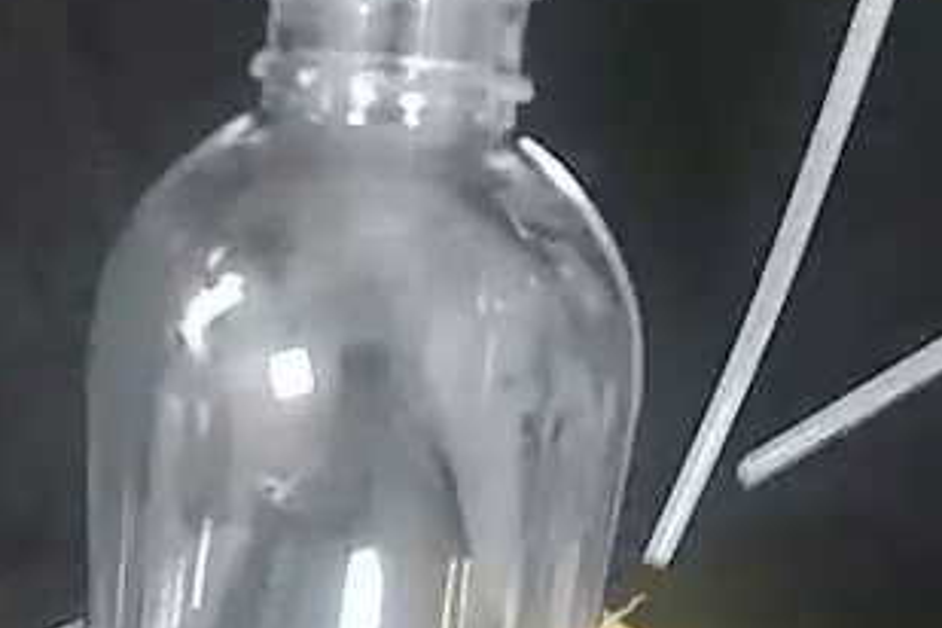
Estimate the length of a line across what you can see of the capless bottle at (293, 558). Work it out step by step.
True size ≈ 4.6 cm
Edges: (90, 552), (608, 568)
Size in pixels = sqrt((608 - 90)^2 + (568 - 552)^2) = 518 px
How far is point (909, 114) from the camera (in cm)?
15.7
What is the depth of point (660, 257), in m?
0.16
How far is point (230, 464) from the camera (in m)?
0.12
